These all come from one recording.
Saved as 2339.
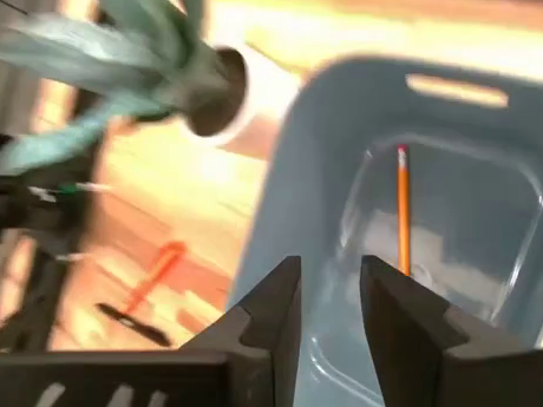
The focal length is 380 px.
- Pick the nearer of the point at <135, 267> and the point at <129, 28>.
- the point at <129, 28>
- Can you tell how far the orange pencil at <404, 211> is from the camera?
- roughly 32.5 cm
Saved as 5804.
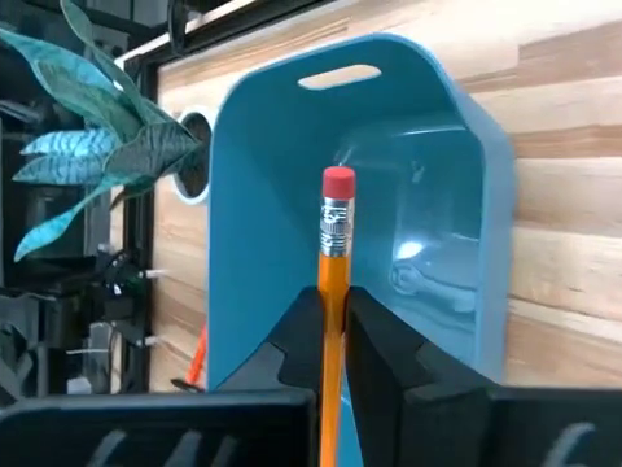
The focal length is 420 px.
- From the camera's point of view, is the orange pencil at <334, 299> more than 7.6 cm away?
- yes
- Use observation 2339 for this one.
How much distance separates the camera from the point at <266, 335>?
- roughly 6.2 cm
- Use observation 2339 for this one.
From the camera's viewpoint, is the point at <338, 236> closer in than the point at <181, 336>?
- yes
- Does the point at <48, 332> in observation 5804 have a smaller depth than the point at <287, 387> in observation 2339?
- no
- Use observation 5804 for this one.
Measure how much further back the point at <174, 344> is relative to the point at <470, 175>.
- roughly 31.5 cm
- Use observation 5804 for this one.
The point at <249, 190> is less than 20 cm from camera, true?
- no
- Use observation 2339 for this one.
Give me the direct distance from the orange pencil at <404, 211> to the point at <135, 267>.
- roughly 35.4 cm
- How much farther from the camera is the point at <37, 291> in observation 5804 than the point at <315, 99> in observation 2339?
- 31.3 cm
